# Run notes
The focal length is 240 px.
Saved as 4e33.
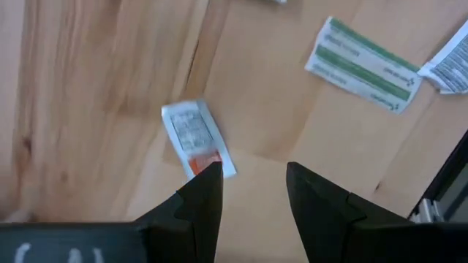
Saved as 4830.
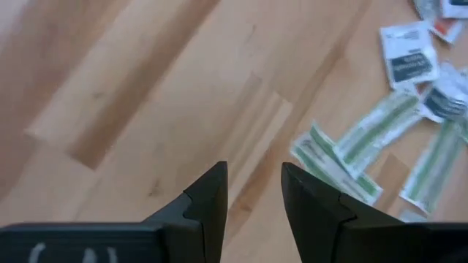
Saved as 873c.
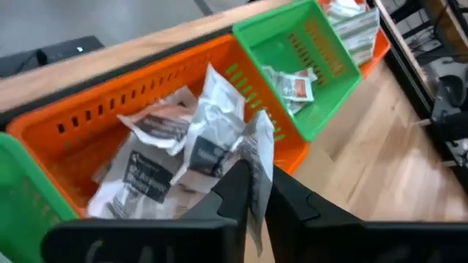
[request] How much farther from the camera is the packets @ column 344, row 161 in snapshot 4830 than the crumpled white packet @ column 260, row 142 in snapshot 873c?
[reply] 8.8 cm
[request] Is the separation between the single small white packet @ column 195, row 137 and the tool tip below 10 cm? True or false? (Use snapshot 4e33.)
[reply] true
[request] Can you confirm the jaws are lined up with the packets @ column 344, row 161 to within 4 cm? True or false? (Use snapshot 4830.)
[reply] false
